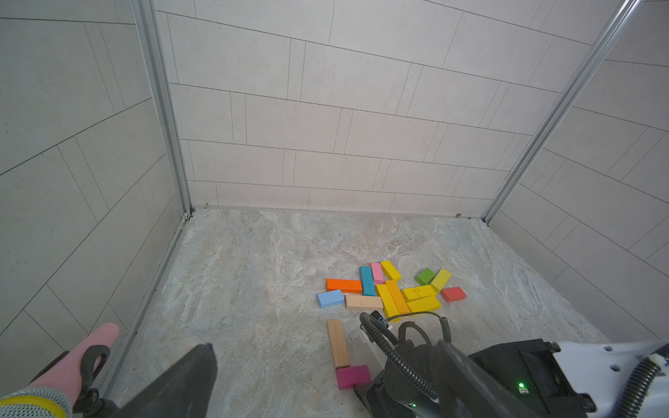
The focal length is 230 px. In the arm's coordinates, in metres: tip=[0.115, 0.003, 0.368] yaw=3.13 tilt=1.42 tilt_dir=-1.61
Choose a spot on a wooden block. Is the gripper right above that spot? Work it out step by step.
Wooden block: pixel (335, 330)
Going straight down, the gripper lands: below the image
Error right in the image ≈ 0.080 m
Error up in the image ≈ 0.215 m
Image right, in the arm's axes = (cos(yaw), sin(yaw)) = (cos(3.13), sin(3.13)) = (-1.000, 0.012)
Image up, in the arm's axes = (-sin(yaw), cos(yaw)) = (-0.012, -1.000)
Move = error right × image right + error up × image up = 0.080 × (-1.000, 0.012) + 0.215 × (-0.012, -1.000) = (-0.083, -0.214) m
Target = tip + move = (0.115, 0.003) + (-0.083, -0.214) = (0.032, -0.211) m
Distance to move = √((-0.083)² + (-0.214)²) = 0.230 m
Lined up (within 0.02 m)? 0.230 ≥ 0.02, so no
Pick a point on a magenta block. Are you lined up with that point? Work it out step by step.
Magenta block: pixel (351, 376)
Going straight down, the gripper lands: below the image
Error right in the image ≈ 0.106 m
Error up in the image ≈ 0.136 m
Image right, in the arm's axes = (cos(yaw), sin(yaw)) = (cos(3.13), sin(3.13)) = (-1.000, 0.012)
Image up, in the arm's axes = (-sin(yaw), cos(yaw)) = (-0.012, -1.000)
Move = error right × image right + error up × image up = 0.106 × (-1.000, 0.012) + 0.136 × (-0.012, -1.000) = (-0.108, -0.135) m
Target = tip + move = (0.115, 0.003) + (-0.108, -0.135) = (0.007, -0.132) m
Distance to move = √((-0.108)² + (-0.135)²) = 0.173 m
Lined up (within 0.02 m)? 0.173 ≥ 0.02, so no
